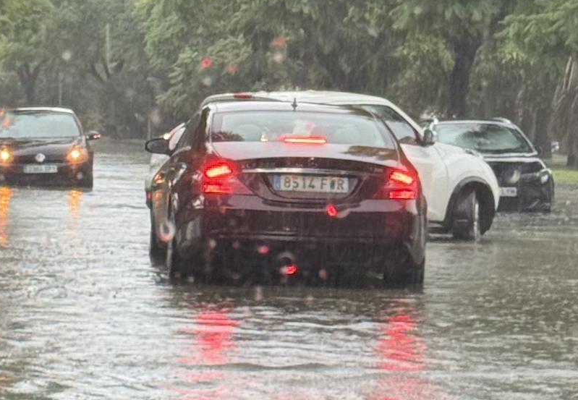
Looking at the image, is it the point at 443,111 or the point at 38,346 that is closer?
the point at 38,346

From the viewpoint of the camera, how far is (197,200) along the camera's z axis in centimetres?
1408

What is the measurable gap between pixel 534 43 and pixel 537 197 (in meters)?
4.29

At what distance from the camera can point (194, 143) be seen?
1508 centimetres

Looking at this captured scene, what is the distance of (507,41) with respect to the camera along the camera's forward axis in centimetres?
3434

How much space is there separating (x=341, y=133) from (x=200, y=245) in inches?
64.5

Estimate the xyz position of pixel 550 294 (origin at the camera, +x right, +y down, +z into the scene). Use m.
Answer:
(1.98, 0.71, 14.81)

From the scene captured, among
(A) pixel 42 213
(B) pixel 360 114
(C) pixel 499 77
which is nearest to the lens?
(B) pixel 360 114

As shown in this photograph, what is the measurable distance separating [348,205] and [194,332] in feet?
8.96

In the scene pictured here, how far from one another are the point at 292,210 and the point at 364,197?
538mm

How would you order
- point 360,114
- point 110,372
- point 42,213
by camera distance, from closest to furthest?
1. point 110,372
2. point 360,114
3. point 42,213

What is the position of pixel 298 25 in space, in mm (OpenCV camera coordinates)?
(249, -4613, 51455)

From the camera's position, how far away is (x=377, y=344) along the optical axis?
11.2m

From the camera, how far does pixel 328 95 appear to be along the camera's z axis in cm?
2125

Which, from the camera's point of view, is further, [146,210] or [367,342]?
[146,210]

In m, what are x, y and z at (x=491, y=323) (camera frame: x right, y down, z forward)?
(1.29, 0.79, 12.50)

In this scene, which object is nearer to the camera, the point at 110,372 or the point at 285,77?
the point at 110,372

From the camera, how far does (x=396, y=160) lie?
1439 cm

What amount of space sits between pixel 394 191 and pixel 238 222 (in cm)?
117

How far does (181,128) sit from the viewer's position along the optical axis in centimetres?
2268

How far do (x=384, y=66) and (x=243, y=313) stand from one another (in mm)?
43221

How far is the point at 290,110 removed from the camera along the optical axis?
1528 centimetres

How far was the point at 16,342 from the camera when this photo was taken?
1093cm
